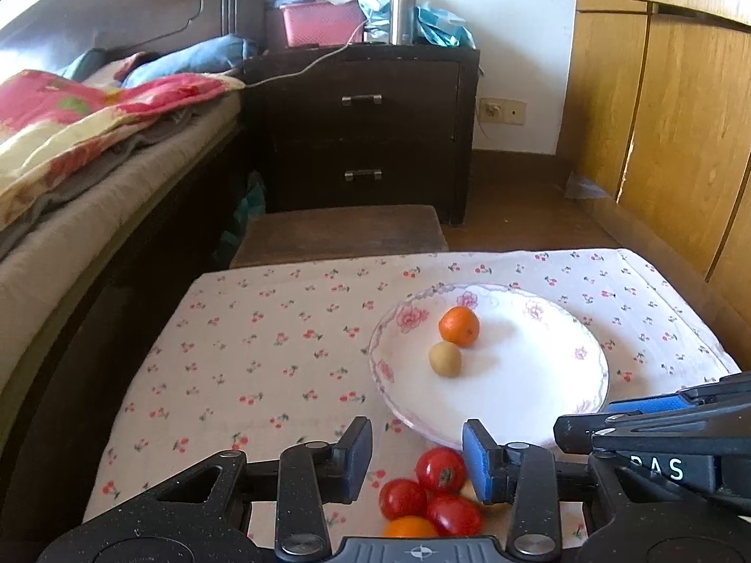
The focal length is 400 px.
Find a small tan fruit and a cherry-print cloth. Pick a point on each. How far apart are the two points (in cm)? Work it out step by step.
Small tan fruit: at (444, 359), depth ≈ 30.2 cm
Cherry-print cloth: at (264, 360), depth ≈ 32.3 cm
Difference in the image plane ≈ 15.4 cm
Depth difference = 32.3 - 30.2 = 2.1 cm
Distance = √(difference in the image plane² + depth difference²) = √(15.4² + 2.1²) = 15.5 cm
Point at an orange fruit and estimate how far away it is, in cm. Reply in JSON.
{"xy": [410, 527], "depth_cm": 19.3}
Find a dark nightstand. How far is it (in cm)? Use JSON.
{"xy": [364, 134], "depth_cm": 86.2}
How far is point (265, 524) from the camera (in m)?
0.212
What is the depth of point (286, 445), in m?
0.260
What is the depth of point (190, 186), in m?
0.505
